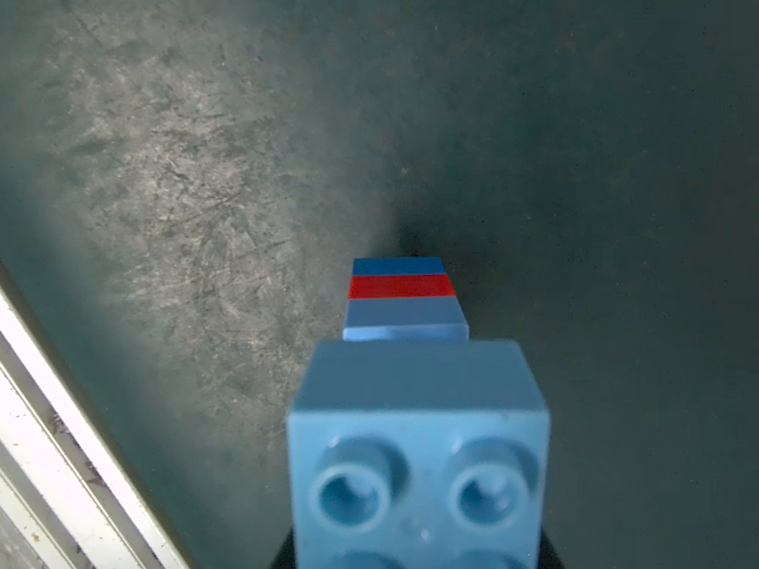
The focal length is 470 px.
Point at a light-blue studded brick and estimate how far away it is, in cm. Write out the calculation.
Pixel: (416, 421)
Opposite edges: (292, 491), (543, 491)
Apparent size = 543 - 292 = 251 px
Real size ~ 3.1 cm
Distance from the camera = focal length * real size / apparent size = 470 * 3.1 / 251 = 5.8 cm
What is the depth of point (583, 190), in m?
0.208
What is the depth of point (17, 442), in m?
0.220
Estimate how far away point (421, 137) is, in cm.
19.8
